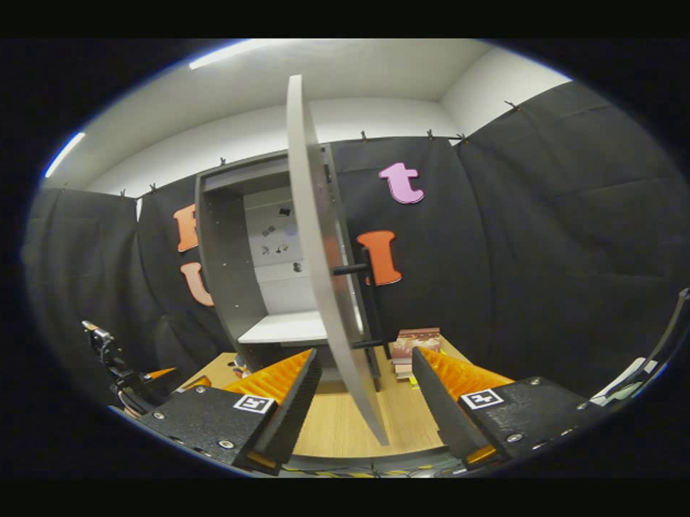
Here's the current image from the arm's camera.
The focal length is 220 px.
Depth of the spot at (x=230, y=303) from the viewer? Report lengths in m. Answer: Around 0.637 m.
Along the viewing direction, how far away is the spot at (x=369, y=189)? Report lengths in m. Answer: About 1.051 m from the camera.
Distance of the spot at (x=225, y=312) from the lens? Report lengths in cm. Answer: Maybe 59.2 cm.
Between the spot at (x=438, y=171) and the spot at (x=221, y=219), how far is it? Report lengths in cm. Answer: That's roughly 106.1 cm.
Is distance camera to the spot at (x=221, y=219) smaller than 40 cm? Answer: No.
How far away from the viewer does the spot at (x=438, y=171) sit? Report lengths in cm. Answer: Roughly 100.8 cm from the viewpoint.
